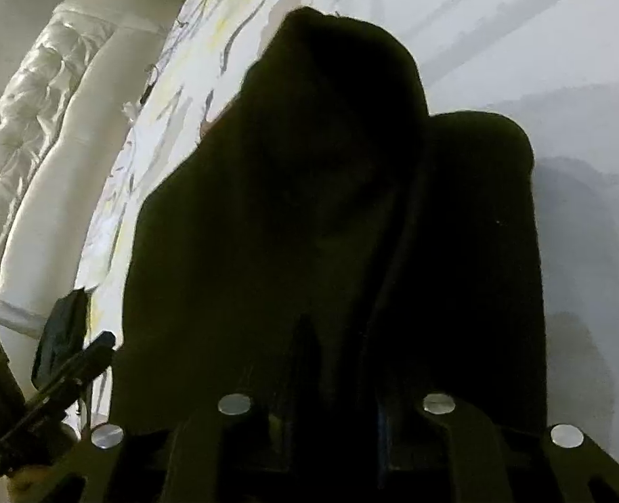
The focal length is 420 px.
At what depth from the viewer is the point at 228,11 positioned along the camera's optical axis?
770 millimetres

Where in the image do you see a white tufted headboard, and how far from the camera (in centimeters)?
(23,187), 115.7 centimeters

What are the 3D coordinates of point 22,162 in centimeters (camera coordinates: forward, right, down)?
(117.9, -101.1, -28.5)

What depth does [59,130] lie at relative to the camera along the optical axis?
1.267 meters

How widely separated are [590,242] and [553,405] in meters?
0.055

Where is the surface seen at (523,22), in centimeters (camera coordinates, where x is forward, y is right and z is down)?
(15.4, 9.9, -10.6)

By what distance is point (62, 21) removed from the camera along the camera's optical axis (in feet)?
4.561

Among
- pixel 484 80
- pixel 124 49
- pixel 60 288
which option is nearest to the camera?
pixel 484 80

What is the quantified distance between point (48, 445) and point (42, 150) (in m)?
1.265

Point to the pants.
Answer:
[340,223]

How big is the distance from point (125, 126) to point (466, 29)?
142.6 centimetres

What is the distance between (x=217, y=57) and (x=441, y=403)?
0.715m

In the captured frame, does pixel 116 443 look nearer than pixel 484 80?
Yes

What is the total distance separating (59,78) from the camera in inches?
51.98

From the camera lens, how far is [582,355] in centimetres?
10.7

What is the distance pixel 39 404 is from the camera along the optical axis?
28.2cm

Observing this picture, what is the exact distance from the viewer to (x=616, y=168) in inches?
4.37

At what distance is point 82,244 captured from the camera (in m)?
1.201

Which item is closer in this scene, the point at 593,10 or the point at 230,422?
the point at 230,422
